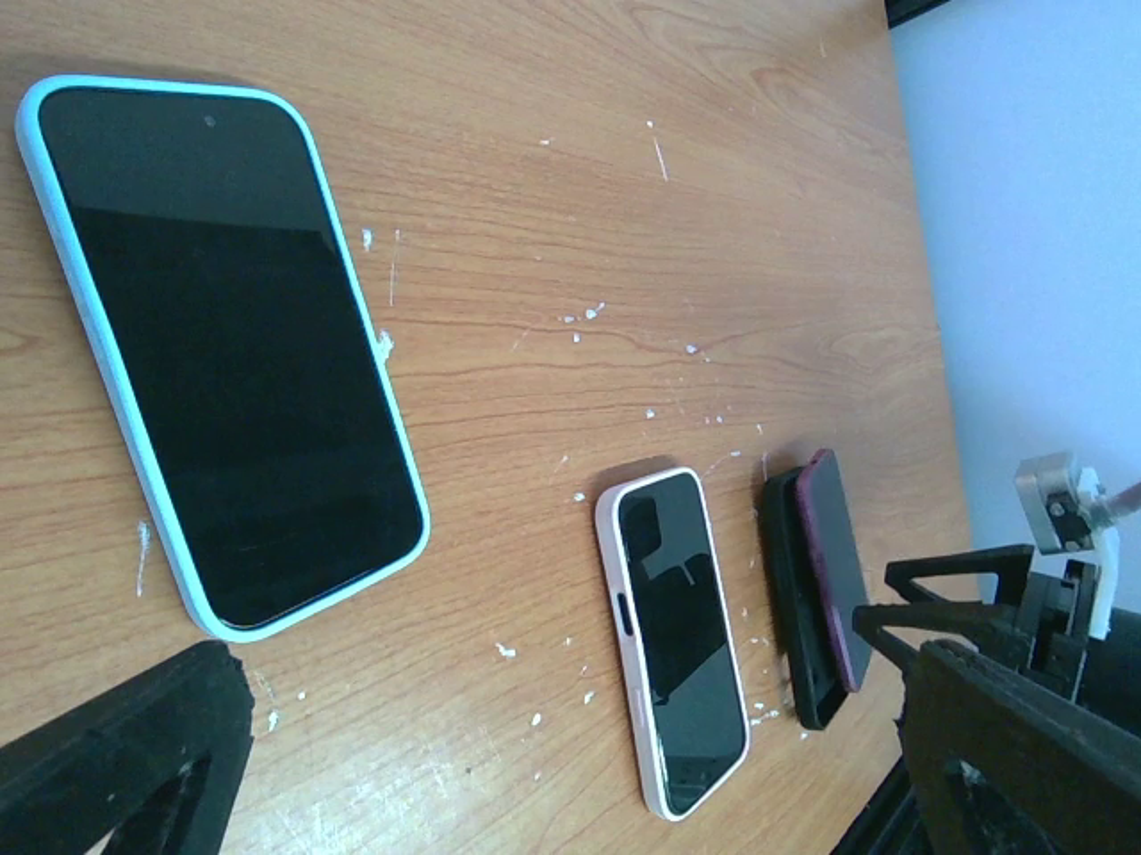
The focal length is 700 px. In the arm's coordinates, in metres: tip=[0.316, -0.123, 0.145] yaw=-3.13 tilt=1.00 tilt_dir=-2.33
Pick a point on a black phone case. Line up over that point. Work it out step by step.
Black phone case: pixel (817, 690)
Going straight down, the gripper lands at: (213, 636)
Error right in the picture ≈ 0.342 m
Error up in the picture ≈ -0.048 m
Picture right, in the arm's axes = (cos(yaw), sin(yaw)) = (cos(-3.13), sin(-3.13)) = (-1.000, -0.012)
Picture up, in the arm's axes = (-sin(yaw), cos(yaw)) = (0.012, -1.000)
Move = error right × picture right + error up × picture up = 0.342 × (-1.000, -0.012) + (-0.048) × (0.012, -1.000) = (-0.343, 0.044) m
Target = tip + move = (0.316, -0.123) + (-0.343, 0.044) = (-0.027, -0.079) m
Length of the move = √((-0.343)² + 0.044²) = 0.346 m
Lined up before the move (within 0.02 m)? 0.346 ≥ 0.02, so no
